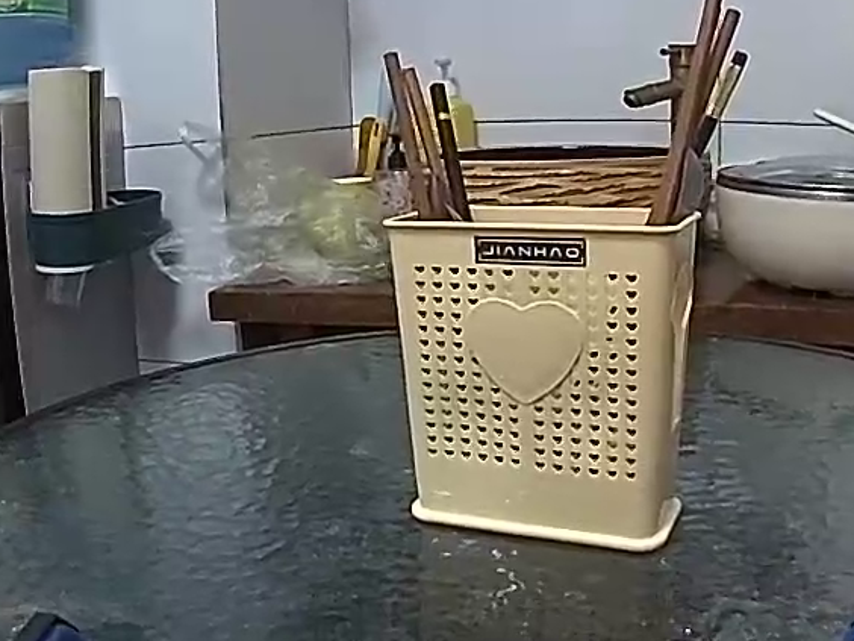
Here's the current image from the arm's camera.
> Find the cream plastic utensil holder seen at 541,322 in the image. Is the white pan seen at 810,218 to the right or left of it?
right
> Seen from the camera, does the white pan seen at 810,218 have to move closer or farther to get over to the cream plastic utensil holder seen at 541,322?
closer
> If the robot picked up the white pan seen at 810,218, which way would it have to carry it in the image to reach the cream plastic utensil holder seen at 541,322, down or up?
down
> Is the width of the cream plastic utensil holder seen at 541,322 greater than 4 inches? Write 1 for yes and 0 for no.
1
